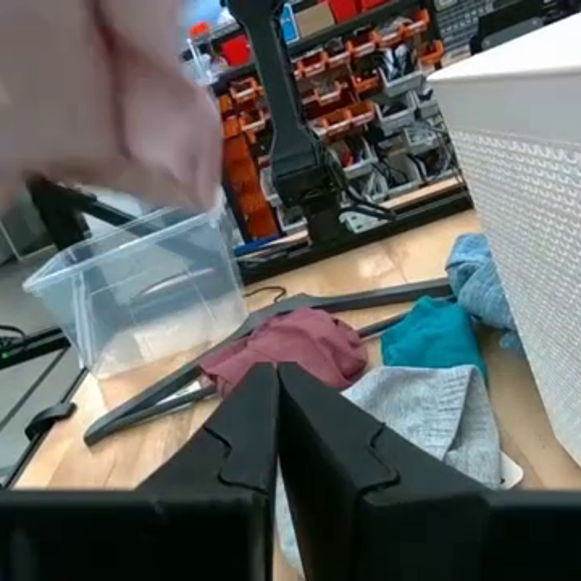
The Euclidean distance from the gripper fingertips to the grey cloth located at <430, 402> is 271 millimeters.
Measured from the fingertips, the teal cloth located at <430, 341> is 335 millimeters away.
